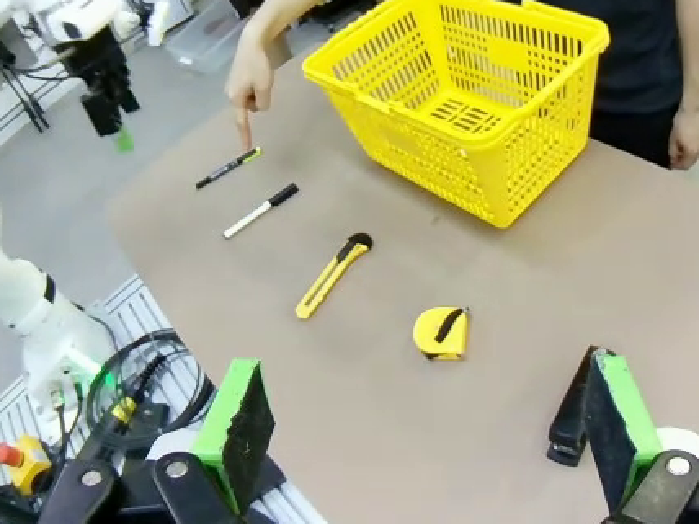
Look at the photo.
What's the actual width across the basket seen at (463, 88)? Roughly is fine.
around 15 inches
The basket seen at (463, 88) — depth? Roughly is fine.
around 38 inches
